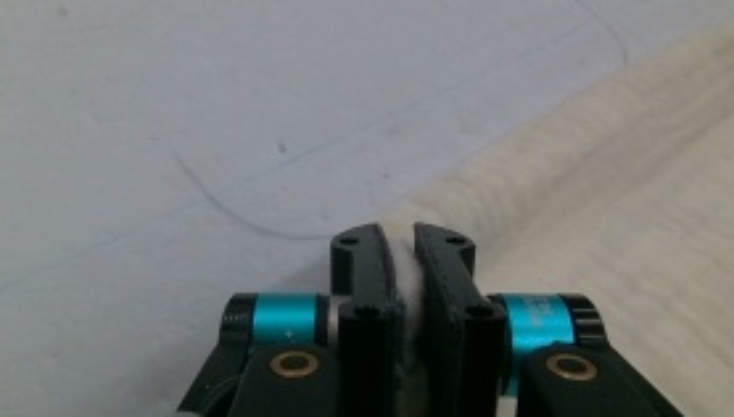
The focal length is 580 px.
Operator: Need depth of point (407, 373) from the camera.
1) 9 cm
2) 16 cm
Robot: 1
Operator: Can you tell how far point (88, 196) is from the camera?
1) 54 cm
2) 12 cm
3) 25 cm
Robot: 2
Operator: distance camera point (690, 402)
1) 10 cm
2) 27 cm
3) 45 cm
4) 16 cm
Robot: 1
